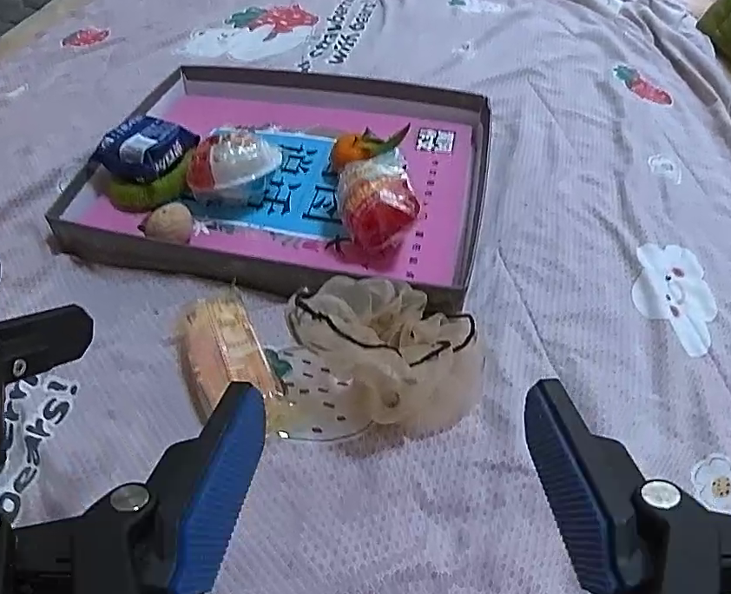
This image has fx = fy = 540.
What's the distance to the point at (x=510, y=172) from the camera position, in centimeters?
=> The point at (x=510, y=172) sits about 41.0 cm away.
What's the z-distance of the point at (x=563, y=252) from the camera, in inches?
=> The depth is 13.9 in.
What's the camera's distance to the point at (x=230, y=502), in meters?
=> It's 0.097 m away.
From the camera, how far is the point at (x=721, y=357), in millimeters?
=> Roughly 286 mm.
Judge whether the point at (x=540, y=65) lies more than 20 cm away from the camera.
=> yes
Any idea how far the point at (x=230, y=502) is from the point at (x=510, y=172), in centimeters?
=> Around 37.2 cm, point to point.
